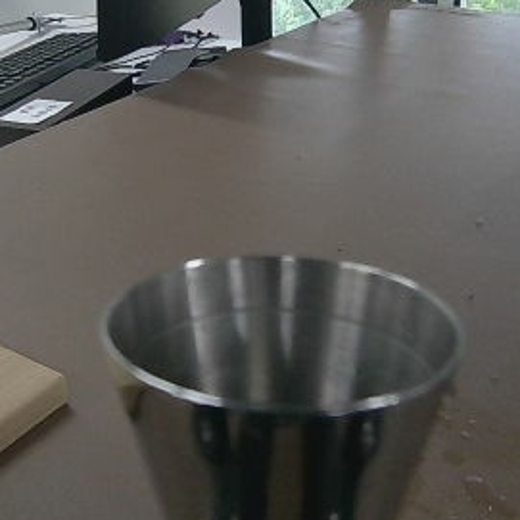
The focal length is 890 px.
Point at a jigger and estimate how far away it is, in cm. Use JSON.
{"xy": [283, 382], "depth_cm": 17.9}
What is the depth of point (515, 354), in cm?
49.0
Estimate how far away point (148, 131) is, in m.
0.839
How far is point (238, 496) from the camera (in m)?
0.147
